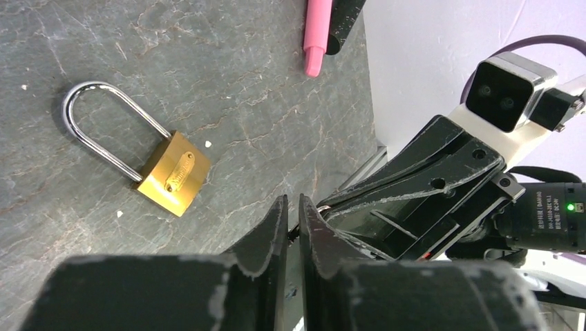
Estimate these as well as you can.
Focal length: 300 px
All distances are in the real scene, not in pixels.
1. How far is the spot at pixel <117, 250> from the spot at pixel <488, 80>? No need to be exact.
29 centimetres
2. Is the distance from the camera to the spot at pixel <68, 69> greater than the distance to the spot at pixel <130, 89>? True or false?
false
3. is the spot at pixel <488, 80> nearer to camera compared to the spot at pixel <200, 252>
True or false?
true
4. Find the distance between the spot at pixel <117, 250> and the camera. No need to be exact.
22 centimetres
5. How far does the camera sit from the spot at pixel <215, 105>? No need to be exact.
29 centimetres
